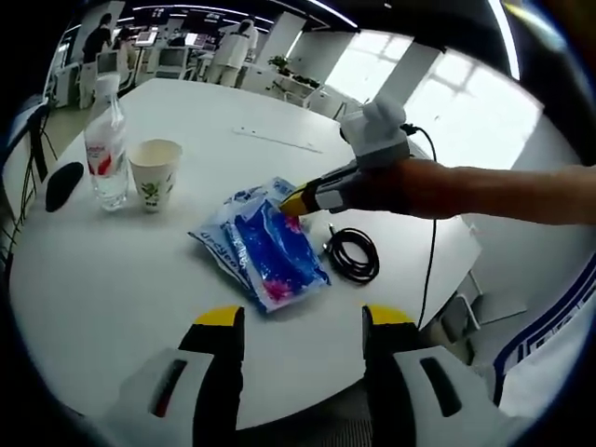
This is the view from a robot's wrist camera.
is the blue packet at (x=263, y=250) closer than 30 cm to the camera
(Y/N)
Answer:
Y
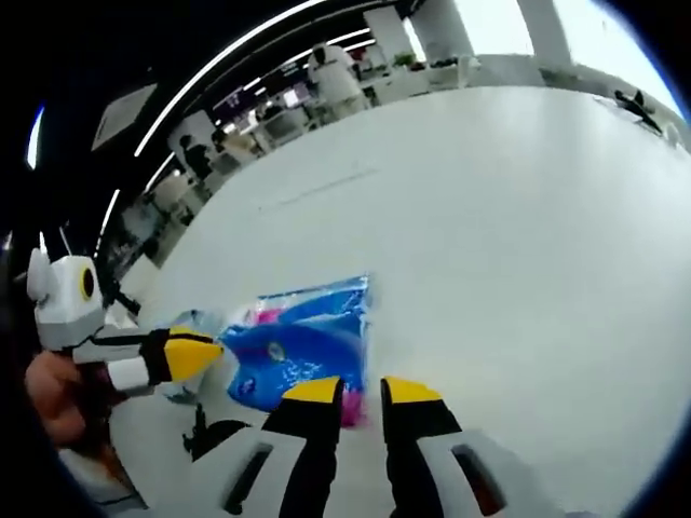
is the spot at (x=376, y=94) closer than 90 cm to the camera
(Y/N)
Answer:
N
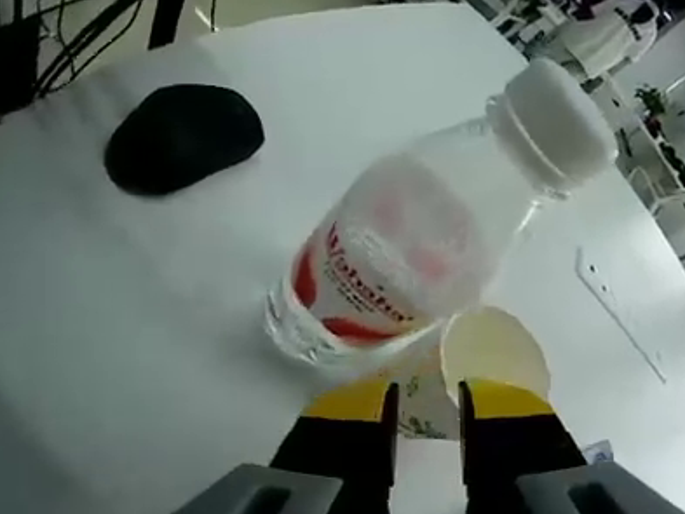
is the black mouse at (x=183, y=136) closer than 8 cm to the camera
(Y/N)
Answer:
N
